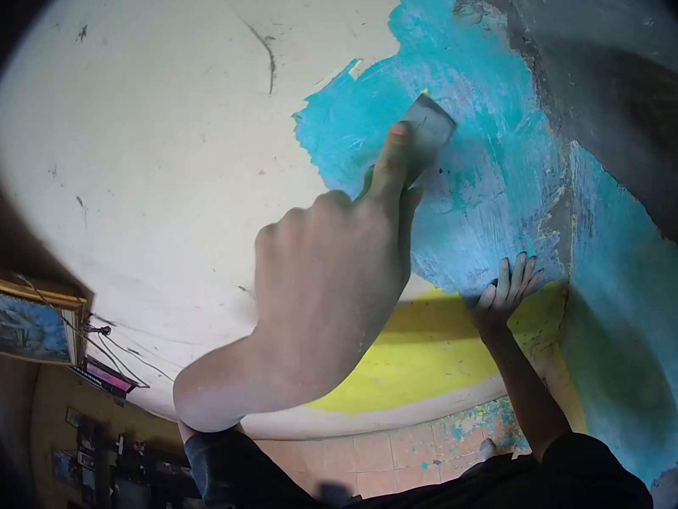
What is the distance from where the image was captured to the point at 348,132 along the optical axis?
0.20m

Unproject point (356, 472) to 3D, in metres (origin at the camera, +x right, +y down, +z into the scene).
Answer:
(0.088, 1.531, 1.366)

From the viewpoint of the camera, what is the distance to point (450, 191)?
0.788ft

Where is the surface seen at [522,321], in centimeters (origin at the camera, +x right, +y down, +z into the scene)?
(39.4, 14.4, 44.9)

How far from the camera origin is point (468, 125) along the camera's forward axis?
0.19m

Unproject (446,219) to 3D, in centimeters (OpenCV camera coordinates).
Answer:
(11.6, -3.9, 26.4)

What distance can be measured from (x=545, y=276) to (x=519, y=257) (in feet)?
0.35

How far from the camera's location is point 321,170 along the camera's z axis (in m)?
0.23

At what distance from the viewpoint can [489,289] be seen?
33.8 centimetres

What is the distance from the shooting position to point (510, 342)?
14.13 inches

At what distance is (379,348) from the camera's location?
1.592ft

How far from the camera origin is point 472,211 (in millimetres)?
256

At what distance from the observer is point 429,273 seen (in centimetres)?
33.0

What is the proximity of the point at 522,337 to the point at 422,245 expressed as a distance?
1.563ft

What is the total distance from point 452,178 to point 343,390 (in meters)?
0.66

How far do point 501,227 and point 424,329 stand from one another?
0.24 meters
